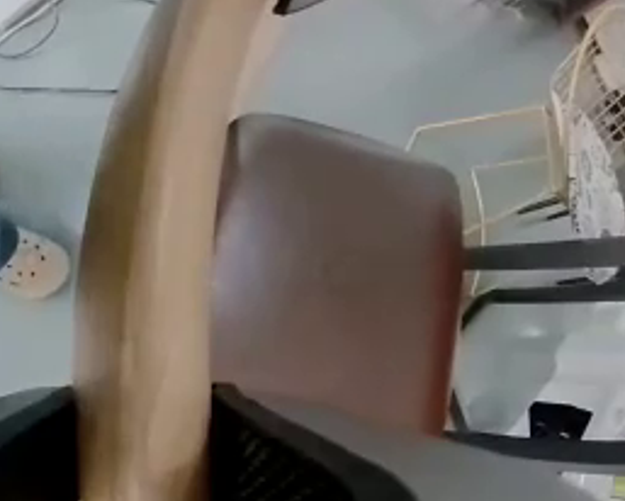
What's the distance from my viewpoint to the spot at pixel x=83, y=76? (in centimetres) The spot at pixel x=83, y=76 sits about 63.2 cm away.
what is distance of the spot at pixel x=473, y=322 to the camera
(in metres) It's 1.256 m away.
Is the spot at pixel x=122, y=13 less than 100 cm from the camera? Yes.
